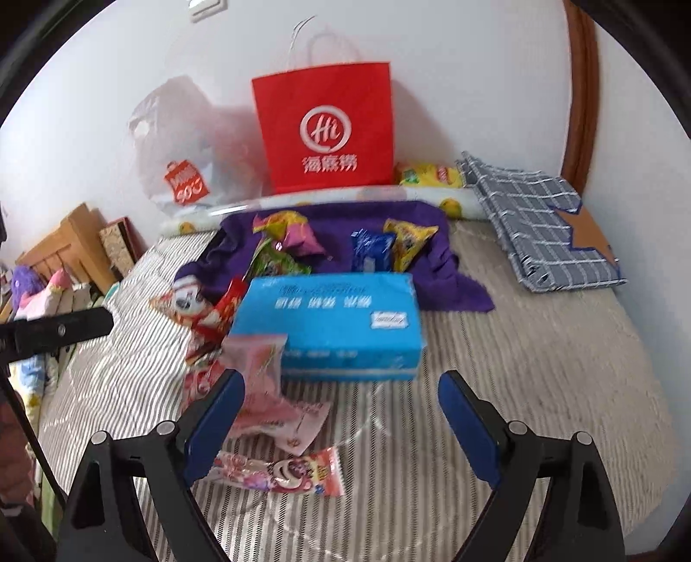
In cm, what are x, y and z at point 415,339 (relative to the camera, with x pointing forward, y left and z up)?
(18.9, -5.4, -2.8)

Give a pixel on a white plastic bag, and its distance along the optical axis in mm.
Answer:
(186, 151), 365 mm

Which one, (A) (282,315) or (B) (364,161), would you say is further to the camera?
(B) (364,161)

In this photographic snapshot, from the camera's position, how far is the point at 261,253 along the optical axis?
0.291 m

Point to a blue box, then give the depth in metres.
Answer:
(337,324), 0.202 metres

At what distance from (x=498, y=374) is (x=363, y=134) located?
39.9 centimetres

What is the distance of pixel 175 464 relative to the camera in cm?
5.4

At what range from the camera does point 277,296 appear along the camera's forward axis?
227mm

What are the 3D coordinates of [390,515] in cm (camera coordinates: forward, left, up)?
(14.3, -3.5, -15.5)

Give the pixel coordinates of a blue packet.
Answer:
(372, 251)

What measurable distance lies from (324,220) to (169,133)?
13.24 inches

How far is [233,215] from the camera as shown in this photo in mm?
428

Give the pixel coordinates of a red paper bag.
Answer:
(328, 130)

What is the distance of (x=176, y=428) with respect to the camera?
0.215 ft

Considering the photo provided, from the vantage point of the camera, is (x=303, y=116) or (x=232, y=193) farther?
(x=232, y=193)

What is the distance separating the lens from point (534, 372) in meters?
0.209

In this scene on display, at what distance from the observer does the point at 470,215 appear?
0.409 meters

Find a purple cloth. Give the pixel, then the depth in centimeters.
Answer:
(337, 229), 41.4 centimeters

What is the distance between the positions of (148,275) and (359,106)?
1.544ft

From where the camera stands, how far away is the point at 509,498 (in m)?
0.040

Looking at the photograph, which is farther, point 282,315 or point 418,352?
point 282,315

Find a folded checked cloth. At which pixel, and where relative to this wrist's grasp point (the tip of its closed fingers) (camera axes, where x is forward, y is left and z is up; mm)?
[540, 229], offset (199, -319, 151)

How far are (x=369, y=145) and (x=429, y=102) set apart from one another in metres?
0.190
